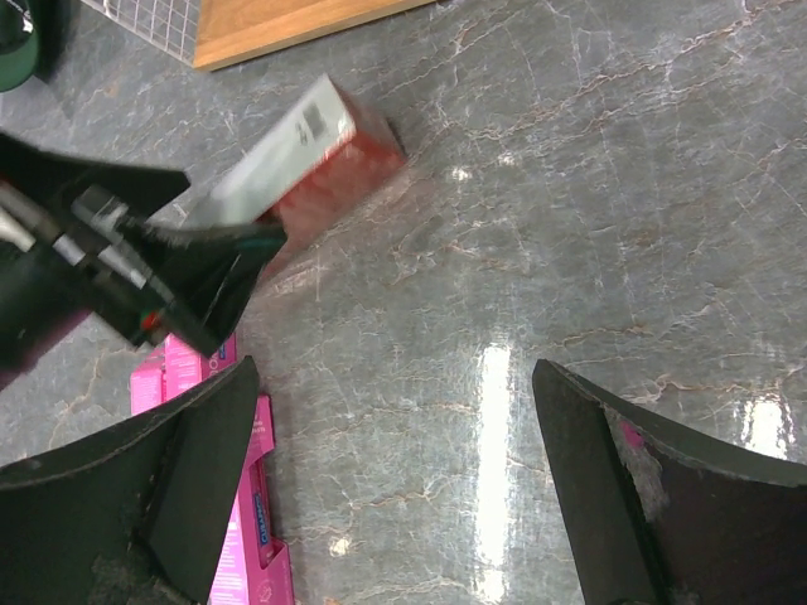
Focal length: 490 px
Operator check: the pink toothpaste box @ (254, 574) left or right of TCP? left
What distance separates the pink toothpaste box @ (254, 574) from the camera in centimetres? 28.8
